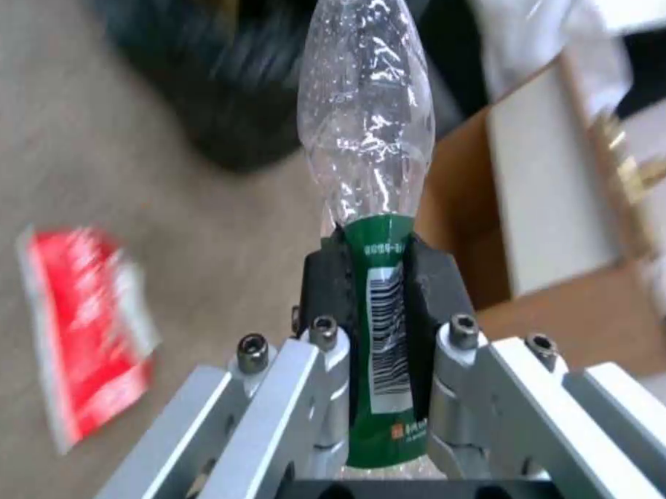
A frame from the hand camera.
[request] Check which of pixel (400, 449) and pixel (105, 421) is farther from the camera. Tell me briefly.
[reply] The more distant is pixel (105, 421).
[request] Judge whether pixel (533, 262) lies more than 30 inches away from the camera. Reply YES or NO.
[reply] NO
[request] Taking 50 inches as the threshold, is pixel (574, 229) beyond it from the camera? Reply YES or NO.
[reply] NO
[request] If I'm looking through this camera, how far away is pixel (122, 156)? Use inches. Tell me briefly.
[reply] Its depth is about 18.6 inches.
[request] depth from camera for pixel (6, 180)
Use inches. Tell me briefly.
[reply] That's 14.9 inches.
